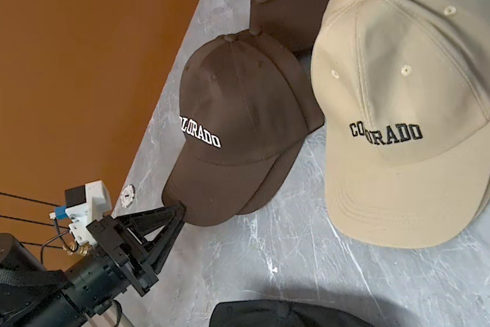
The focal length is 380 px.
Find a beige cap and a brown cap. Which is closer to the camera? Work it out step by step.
Beige cap: at (427, 44), depth: about 30.7 cm
Brown cap: at (249, 110), depth: about 43.2 cm
Depths: 30.7 < 43.2
Closer to the camera: beige cap
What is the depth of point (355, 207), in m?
0.40
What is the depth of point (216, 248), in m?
0.54
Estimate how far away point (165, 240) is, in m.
0.46
